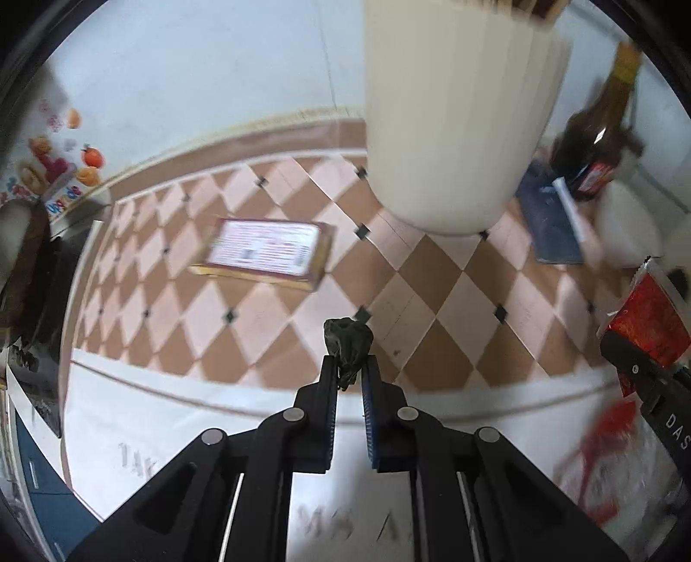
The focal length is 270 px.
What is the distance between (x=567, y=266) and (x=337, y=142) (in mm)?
345

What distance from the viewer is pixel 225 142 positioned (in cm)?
35.3

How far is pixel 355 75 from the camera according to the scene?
0.255 m

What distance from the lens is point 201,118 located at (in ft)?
0.984

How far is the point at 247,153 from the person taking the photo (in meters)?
0.359

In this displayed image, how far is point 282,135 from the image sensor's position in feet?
1.137

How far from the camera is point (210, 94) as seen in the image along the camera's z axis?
0.866 feet

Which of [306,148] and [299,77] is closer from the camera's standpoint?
[299,77]

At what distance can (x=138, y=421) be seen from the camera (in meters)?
0.205

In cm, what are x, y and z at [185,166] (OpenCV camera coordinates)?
(-29.4, -22.6, 37.0)

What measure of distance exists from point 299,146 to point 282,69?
12.6 cm

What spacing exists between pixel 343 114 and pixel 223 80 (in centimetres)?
18.3

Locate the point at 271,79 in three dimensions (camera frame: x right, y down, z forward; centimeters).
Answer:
(-10.5, -28.3, 25.8)

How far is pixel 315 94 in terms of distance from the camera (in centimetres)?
28.4

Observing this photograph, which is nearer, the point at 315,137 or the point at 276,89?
the point at 276,89

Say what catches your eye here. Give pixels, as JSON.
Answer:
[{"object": "flat printed box", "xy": [264, 251]}, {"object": "small dark green crumpled scrap", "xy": [348, 342]}, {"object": "checked cloth", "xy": [432, 277]}]

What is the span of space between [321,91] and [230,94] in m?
0.132
